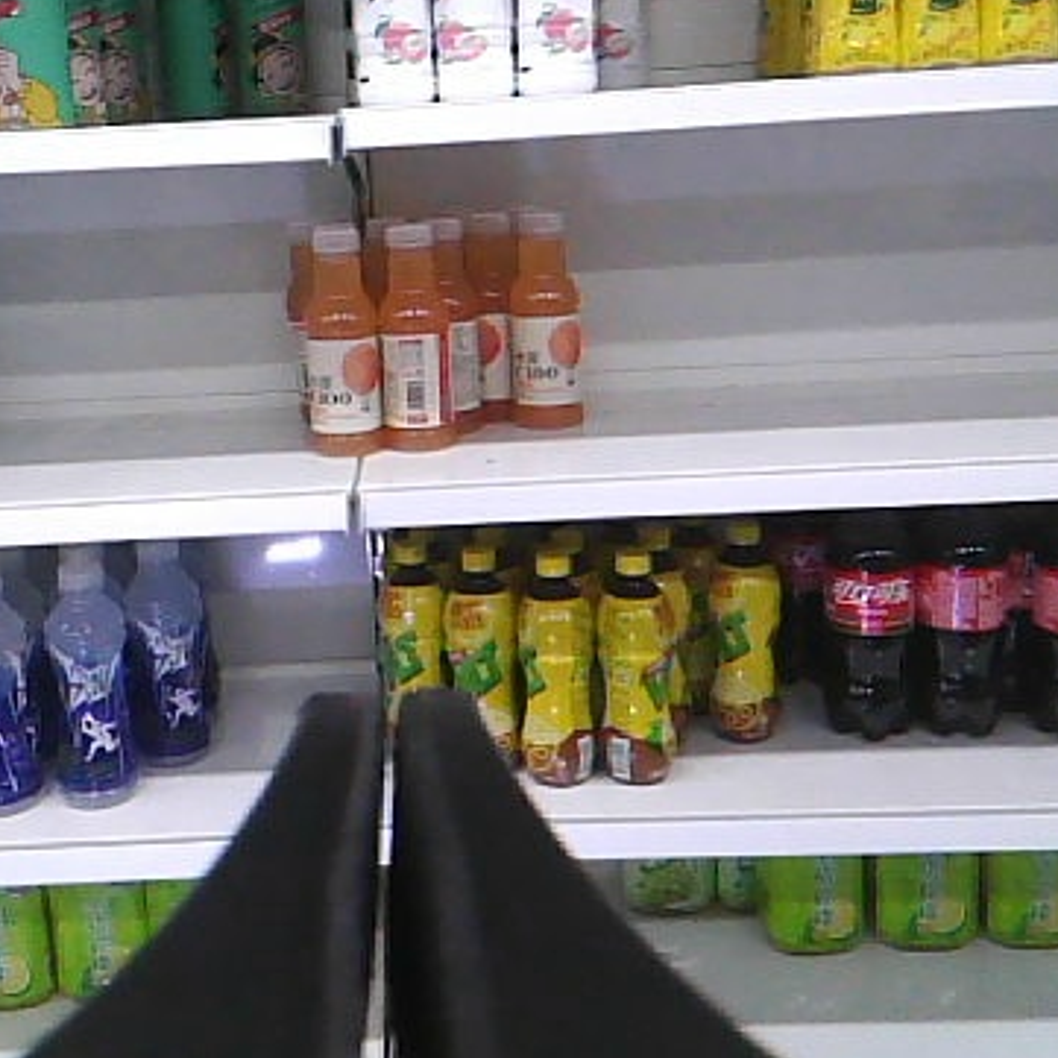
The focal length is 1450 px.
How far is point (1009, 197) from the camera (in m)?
1.41
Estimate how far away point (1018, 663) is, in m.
1.34
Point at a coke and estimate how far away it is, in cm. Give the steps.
Pixel: (871, 555)
Opposite edges: (827, 627), (912, 627)
Size in pixels = 912 − 827 = 85 px
Physical size ≈ 7.3 cm
Distance = focal length × physical size ÷ size in pixels = 1450 × 7.3 ÷ 85 = 124.5 cm
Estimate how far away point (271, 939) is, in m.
0.08
